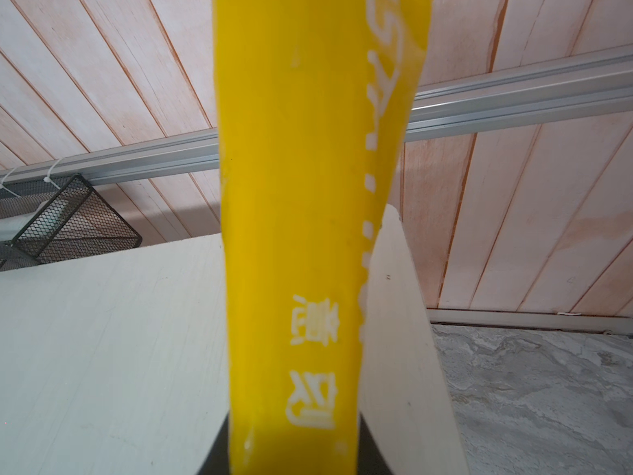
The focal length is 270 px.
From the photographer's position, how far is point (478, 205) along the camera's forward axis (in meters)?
0.354

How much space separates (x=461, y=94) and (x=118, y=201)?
0.500 m

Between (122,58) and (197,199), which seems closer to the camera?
(122,58)

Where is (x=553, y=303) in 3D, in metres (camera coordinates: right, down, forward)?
(0.368, 0.096, 0.477)

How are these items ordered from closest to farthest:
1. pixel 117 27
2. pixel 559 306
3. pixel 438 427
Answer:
pixel 438 427
pixel 117 27
pixel 559 306

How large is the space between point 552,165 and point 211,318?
1.165 feet

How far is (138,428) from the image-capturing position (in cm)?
15.4

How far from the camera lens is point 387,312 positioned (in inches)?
6.50

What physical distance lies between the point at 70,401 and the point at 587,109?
0.412m

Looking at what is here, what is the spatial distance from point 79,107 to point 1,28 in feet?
0.289

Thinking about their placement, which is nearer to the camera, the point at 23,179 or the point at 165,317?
the point at 165,317

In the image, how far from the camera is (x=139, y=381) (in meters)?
0.171

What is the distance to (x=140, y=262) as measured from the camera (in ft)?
0.785

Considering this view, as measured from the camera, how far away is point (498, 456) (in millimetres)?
391

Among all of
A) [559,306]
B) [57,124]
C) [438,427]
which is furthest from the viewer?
[559,306]

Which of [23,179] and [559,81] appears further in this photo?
[23,179]

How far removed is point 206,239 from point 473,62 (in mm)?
270

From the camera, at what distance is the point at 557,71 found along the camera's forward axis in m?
0.215

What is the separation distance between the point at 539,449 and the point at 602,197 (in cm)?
30.1

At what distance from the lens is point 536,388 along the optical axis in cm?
42.7

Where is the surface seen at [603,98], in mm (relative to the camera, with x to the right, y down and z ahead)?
(197, -91, 213)

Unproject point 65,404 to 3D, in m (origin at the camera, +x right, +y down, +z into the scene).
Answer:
(-0.174, 0.109, 0.172)

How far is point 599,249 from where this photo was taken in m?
0.380
